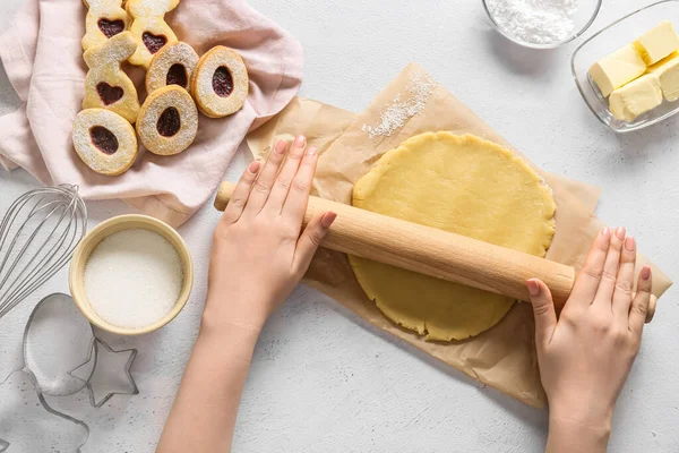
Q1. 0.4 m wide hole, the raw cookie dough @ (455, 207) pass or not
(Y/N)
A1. Y

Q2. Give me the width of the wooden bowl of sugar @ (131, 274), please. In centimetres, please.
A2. 11 cm

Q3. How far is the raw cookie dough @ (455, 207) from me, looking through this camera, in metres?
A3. 0.95 m

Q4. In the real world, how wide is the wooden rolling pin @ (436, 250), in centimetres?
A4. 4 cm

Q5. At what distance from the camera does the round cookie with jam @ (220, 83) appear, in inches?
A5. 37 in

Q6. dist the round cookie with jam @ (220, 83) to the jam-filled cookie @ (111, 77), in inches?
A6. 4 in

